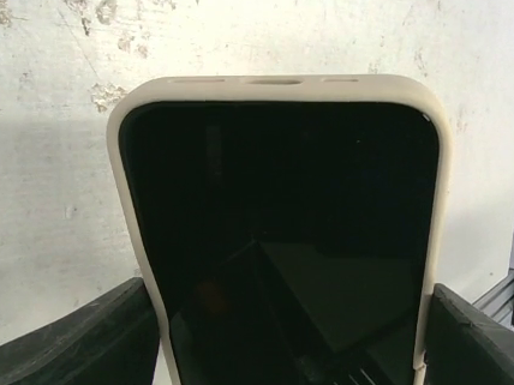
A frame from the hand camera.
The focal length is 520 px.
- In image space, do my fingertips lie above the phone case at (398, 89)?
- No.
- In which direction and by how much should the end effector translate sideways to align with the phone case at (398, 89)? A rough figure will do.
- 0.02m to the right.
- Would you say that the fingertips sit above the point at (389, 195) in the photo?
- No.
